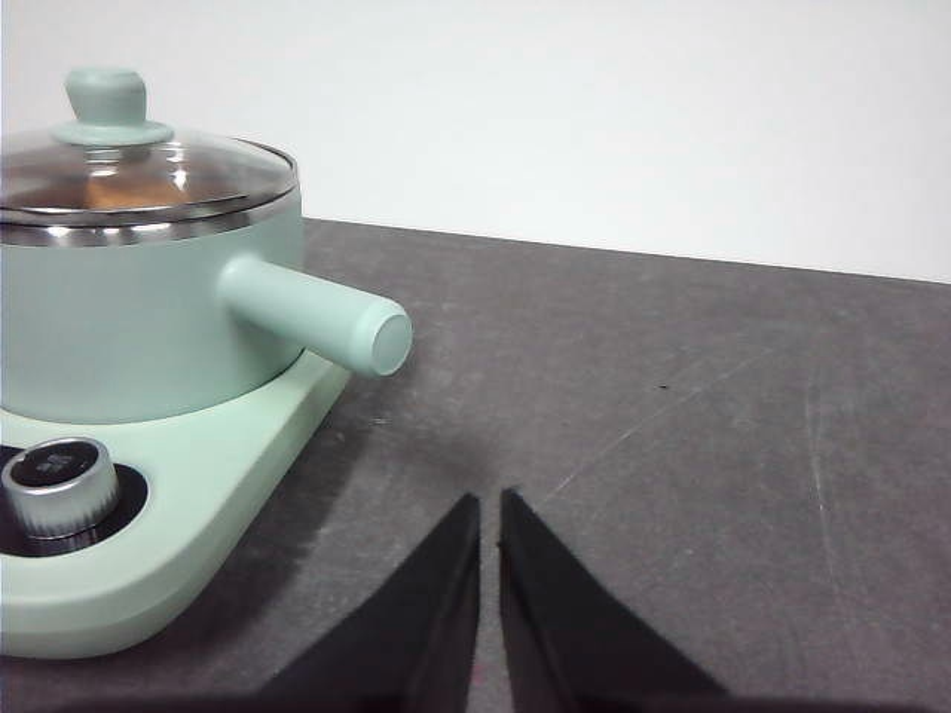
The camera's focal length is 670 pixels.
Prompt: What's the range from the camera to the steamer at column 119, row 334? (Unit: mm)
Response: 272 mm

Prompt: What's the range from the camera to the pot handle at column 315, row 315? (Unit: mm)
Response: 259 mm

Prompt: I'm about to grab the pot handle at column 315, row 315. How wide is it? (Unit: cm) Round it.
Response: 3 cm

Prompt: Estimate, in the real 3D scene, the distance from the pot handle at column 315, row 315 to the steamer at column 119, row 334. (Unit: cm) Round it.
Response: 8 cm

